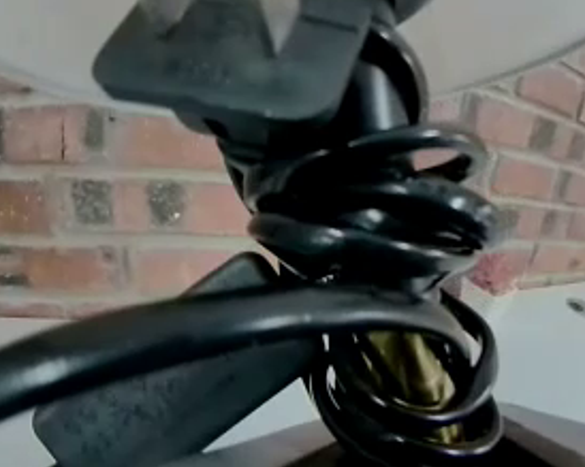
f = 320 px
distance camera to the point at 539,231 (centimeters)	35.0
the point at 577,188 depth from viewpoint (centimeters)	32.9
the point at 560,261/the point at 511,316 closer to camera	point at 511,316
